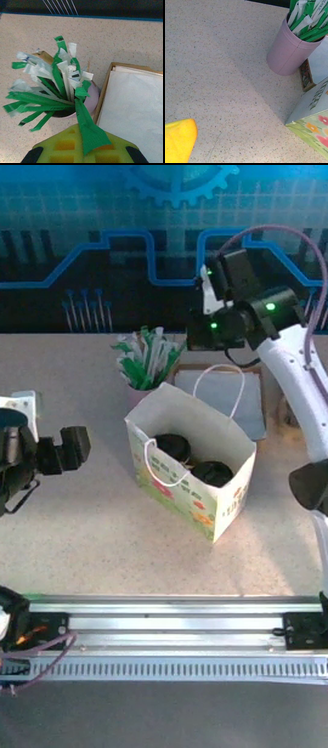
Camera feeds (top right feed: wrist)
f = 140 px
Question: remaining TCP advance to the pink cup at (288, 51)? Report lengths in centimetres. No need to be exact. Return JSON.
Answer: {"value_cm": 26}

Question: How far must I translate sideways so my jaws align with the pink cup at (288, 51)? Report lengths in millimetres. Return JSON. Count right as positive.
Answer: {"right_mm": 49}

